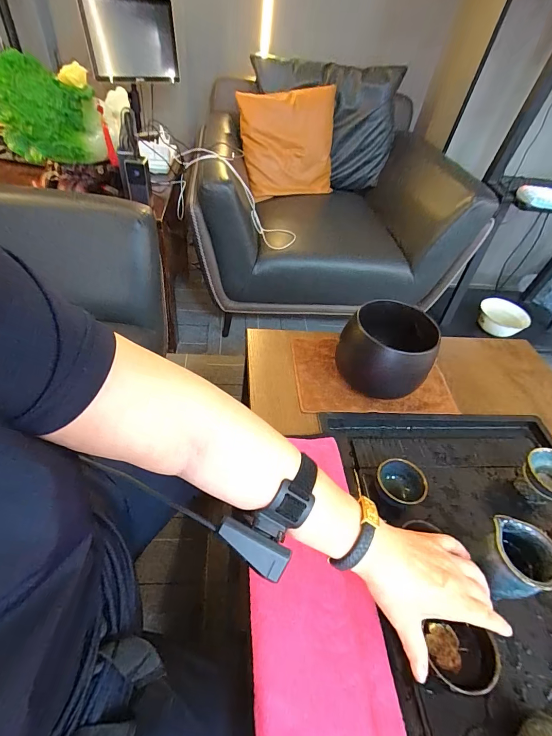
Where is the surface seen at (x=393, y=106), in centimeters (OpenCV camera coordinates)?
(47.9, -107.7, 150.8)

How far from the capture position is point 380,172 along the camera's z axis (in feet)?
5.515

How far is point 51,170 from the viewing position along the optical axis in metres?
0.956

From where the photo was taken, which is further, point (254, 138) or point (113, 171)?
point (254, 138)

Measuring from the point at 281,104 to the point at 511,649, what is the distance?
5.325ft

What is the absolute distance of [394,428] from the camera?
0.570 m

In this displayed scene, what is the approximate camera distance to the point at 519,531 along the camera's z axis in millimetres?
389

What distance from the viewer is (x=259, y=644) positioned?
0.329 metres

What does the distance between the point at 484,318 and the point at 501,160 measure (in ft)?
1.943

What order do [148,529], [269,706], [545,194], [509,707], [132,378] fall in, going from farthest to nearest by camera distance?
[545,194] → [148,529] → [509,707] → [269,706] → [132,378]

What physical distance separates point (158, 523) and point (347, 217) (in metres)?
1.383

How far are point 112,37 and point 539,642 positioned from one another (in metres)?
2.502

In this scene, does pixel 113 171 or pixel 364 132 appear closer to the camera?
pixel 113 171

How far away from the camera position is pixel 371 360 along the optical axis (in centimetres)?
51.8

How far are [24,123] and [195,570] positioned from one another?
1166 millimetres

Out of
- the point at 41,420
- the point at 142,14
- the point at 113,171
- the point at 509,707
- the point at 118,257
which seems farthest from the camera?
the point at 142,14

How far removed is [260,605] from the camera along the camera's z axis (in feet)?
1.153

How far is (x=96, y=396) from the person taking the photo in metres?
0.201

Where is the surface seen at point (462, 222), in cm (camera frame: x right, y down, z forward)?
(62.8, -48.9, 123.3)

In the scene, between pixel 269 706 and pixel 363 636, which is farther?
pixel 363 636

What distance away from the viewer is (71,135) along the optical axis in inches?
34.76

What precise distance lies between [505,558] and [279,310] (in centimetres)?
107.7

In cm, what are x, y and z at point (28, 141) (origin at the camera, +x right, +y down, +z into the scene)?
(-61.3, -55.4, 83.7)
